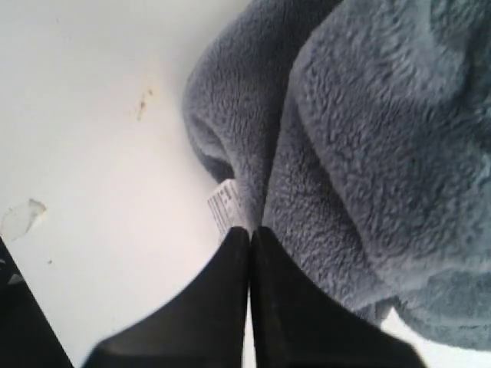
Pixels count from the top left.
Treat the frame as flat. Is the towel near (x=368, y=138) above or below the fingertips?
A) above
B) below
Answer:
A
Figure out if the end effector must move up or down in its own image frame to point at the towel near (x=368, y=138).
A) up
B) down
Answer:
A
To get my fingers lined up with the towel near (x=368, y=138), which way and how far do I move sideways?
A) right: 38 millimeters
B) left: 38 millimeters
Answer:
A
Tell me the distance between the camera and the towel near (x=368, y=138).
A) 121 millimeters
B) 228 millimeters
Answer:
A
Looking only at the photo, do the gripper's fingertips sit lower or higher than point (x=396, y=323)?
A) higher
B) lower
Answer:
A
